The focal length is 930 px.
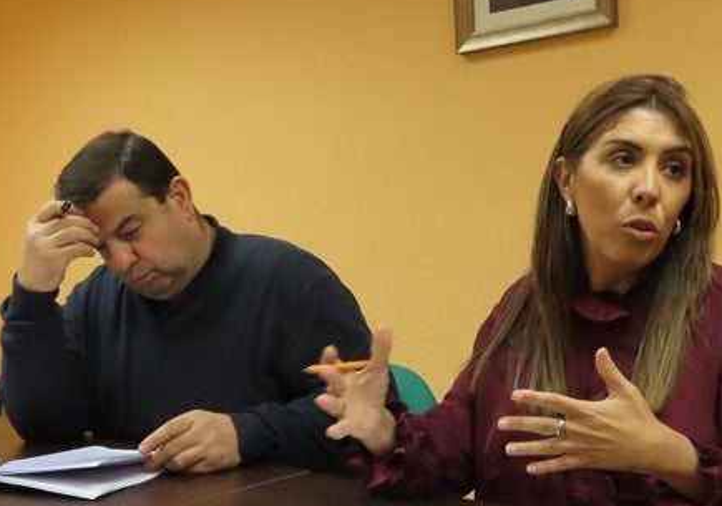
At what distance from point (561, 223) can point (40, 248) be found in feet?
3.10

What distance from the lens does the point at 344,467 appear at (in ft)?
5.49

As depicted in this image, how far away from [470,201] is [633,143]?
122 centimetres

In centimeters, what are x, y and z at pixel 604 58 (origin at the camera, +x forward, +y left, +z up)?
(235, -61, 48)

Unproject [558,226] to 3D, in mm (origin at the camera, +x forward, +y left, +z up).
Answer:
(1493, -316, 42)

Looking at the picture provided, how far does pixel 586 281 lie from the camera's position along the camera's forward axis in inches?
57.8

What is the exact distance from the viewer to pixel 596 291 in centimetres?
144

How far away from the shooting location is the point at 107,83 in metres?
3.65

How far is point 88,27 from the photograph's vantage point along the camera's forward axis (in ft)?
12.2

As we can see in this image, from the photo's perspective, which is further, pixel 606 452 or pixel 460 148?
pixel 460 148

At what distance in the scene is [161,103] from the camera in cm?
345

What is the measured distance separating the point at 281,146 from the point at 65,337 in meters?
1.34

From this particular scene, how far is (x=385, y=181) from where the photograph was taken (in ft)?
9.17

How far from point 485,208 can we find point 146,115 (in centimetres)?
153

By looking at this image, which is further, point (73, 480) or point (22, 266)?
point (22, 266)

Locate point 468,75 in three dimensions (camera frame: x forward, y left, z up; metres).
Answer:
(2.60, -0.30, 0.49)

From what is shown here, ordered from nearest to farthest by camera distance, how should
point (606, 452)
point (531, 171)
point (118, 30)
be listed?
point (606, 452) → point (531, 171) → point (118, 30)

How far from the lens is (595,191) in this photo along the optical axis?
55.6 inches

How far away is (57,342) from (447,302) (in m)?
1.20

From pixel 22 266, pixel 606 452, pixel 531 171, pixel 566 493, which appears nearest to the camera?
pixel 606 452

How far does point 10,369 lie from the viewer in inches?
70.6

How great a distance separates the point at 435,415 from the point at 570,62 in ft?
4.16

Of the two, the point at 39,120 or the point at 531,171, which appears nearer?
the point at 531,171
